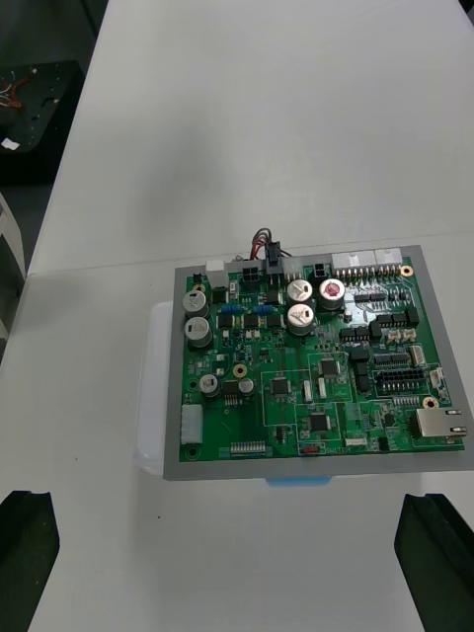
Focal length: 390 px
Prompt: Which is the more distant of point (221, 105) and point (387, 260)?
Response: Point (221, 105)

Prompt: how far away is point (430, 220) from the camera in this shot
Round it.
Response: 48cm

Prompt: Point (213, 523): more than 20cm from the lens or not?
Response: Yep

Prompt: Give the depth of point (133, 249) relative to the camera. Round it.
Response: 52cm

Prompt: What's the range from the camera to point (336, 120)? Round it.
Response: 60cm

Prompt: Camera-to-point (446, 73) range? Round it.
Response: 62cm

